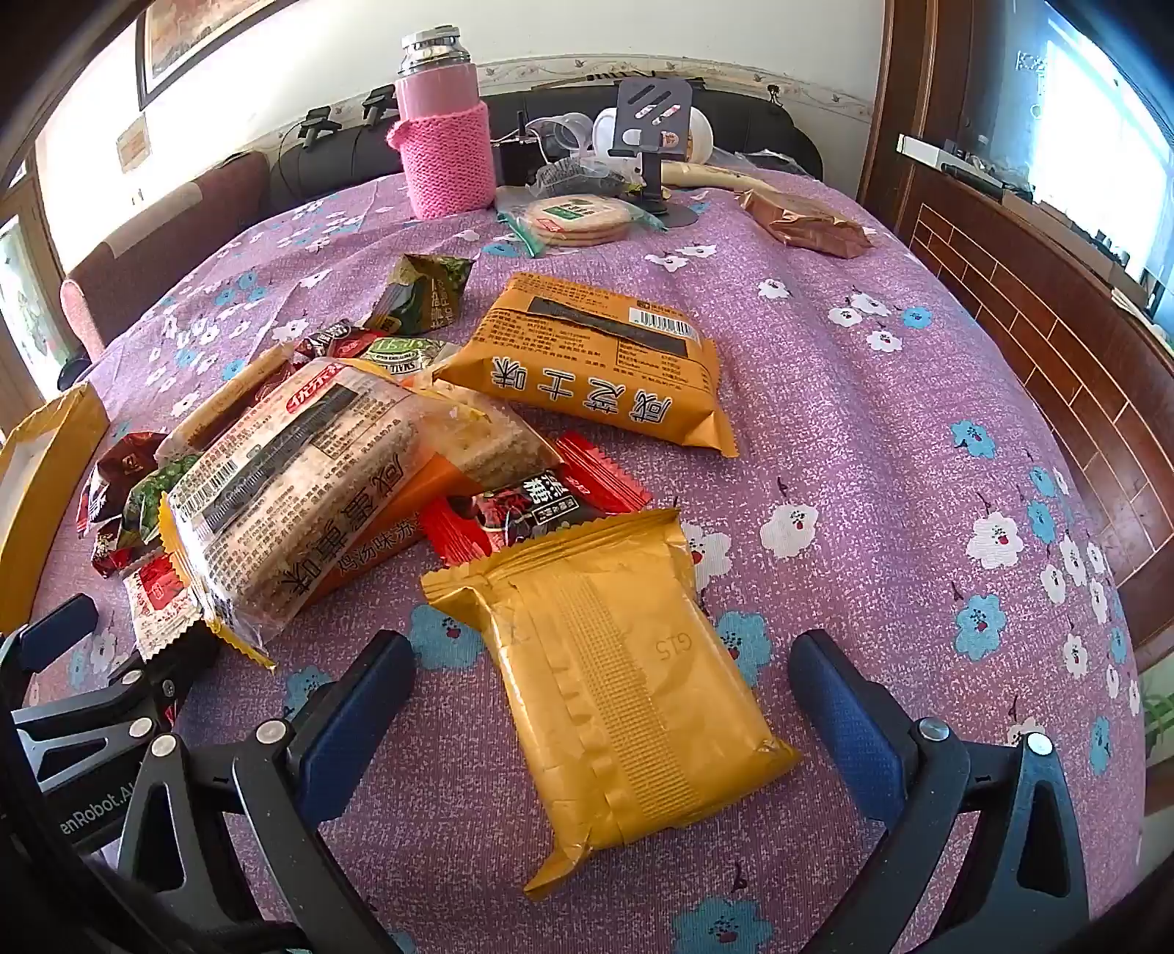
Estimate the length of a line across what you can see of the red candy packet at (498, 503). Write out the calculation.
Real size ≈ 6.4 cm
Edge pixels: (420, 527), (619, 467)
Size in pixels = √((619 − 420)² + (527 − 467)²) = 208 px
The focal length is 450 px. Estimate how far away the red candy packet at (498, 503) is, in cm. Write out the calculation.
Distance from the camera = focal length × real size ÷ size in pixels = 450 × 6.4 ÷ 208 = 13.8 cm
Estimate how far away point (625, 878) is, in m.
0.076
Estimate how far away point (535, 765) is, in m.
0.071
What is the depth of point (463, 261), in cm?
18.8
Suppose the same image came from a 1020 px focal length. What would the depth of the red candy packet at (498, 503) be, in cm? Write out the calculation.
Distance from the camera = focal length × real size ÷ size in pixels = 1020 × 6.4 ÷ 208 = 31.4 cm
